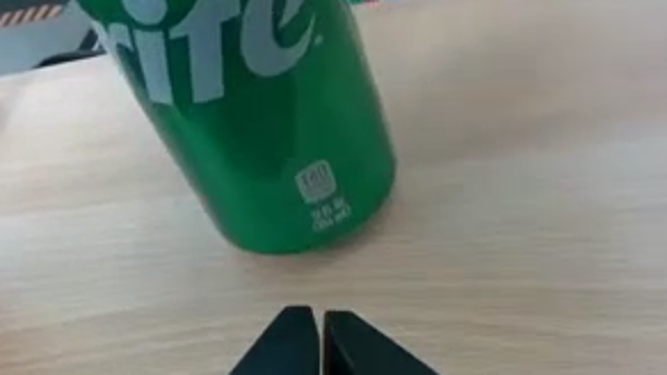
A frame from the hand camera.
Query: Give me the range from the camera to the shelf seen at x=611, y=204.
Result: 8.7 inches.
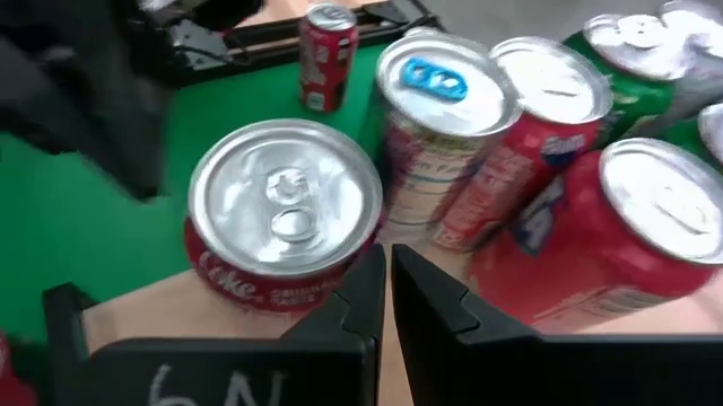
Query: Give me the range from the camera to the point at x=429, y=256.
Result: 9.4 inches.
